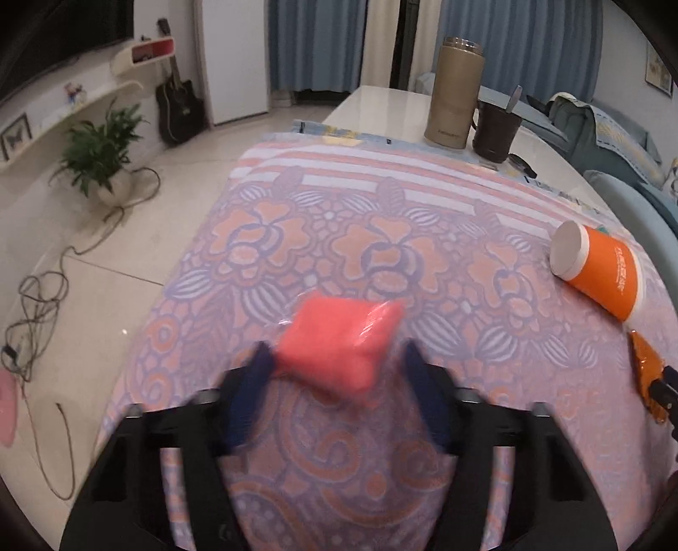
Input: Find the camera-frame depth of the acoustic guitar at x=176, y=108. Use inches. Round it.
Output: About 48 in.
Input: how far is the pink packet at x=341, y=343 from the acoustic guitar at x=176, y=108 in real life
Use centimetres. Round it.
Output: About 197 cm.
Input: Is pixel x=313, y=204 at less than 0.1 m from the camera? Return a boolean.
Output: False
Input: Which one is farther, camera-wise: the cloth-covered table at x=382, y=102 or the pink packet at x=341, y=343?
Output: The cloth-covered table.
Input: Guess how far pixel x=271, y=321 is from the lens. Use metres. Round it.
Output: About 0.14 m.
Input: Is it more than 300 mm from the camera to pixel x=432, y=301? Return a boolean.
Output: False
